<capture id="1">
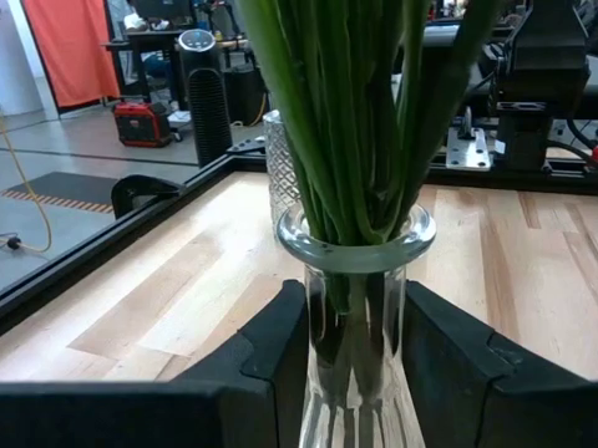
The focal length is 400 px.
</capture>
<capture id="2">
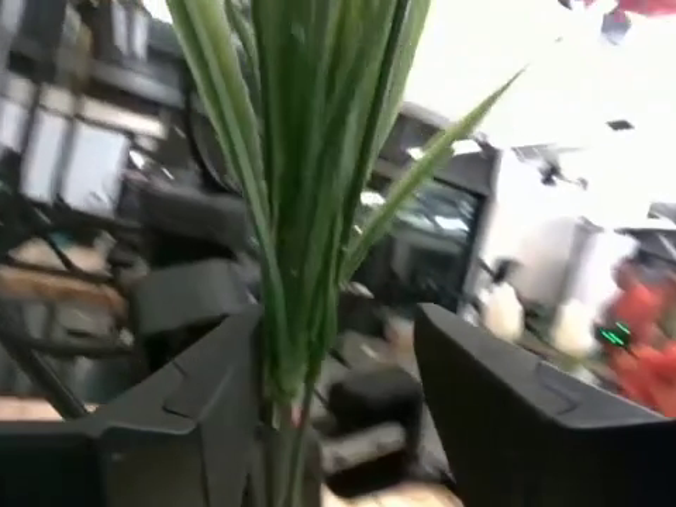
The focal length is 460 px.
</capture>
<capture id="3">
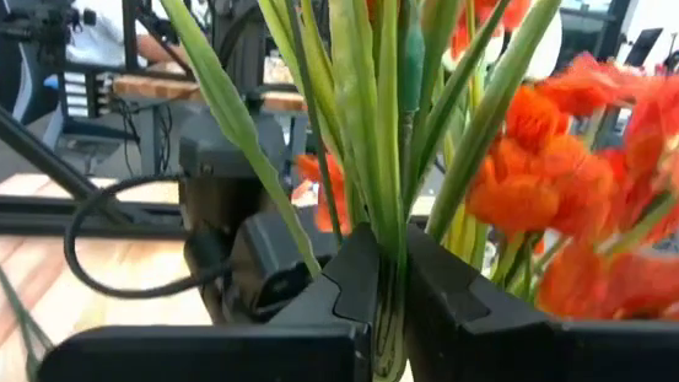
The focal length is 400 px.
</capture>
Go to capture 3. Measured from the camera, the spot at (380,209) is 0.10 m away.
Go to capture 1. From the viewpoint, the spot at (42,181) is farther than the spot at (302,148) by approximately 3.07 m.
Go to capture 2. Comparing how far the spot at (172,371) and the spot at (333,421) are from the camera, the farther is the spot at (333,421).
